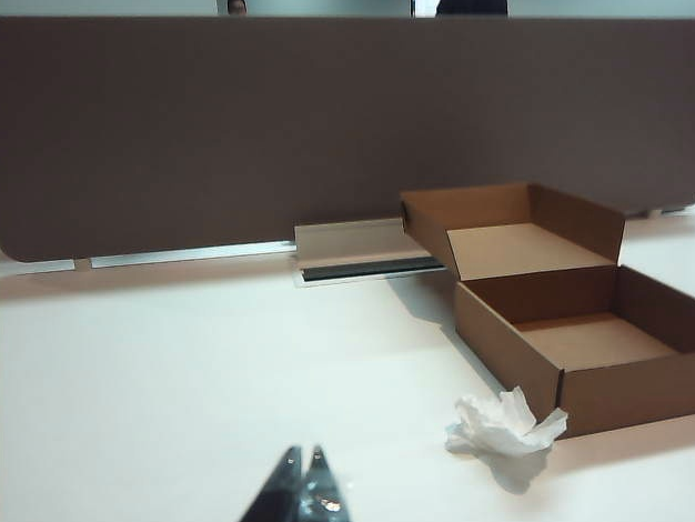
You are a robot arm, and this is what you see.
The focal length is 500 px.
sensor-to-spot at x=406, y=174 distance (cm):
79.9
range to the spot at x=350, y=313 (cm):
60.8
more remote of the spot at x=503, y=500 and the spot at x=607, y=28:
spot at x=607, y=28
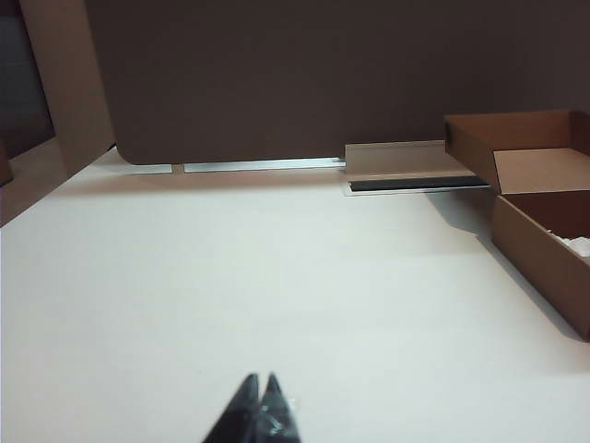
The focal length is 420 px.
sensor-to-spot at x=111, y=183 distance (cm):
76.9
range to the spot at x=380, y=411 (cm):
29.6
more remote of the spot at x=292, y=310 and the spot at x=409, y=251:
spot at x=409, y=251
